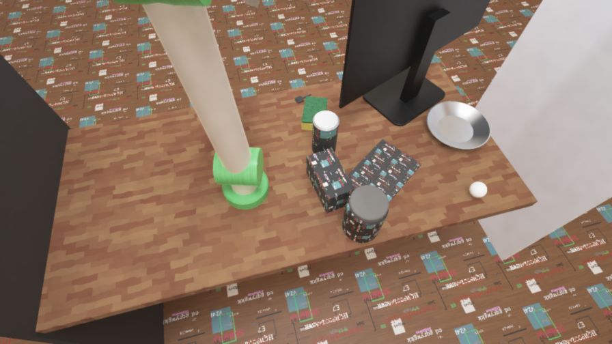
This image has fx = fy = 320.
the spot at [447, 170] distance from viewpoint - 867mm.
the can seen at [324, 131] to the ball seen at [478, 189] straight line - 402mm.
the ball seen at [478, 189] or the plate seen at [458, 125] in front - The ball.
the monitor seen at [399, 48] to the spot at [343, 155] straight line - 303mm.
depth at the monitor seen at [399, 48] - 788mm.
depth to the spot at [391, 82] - 1033mm.
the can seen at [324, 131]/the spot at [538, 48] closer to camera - The can seen at [324, 131].
